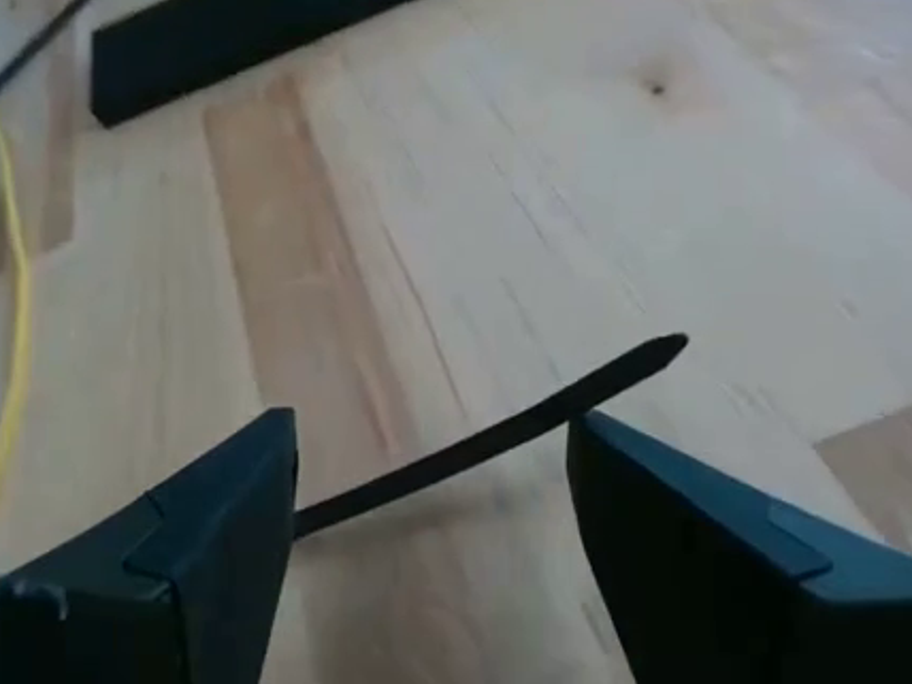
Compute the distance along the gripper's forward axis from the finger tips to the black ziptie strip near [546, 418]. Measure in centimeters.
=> 1.6 centimetres
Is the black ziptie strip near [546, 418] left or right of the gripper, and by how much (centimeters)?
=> right 2.1 centimetres
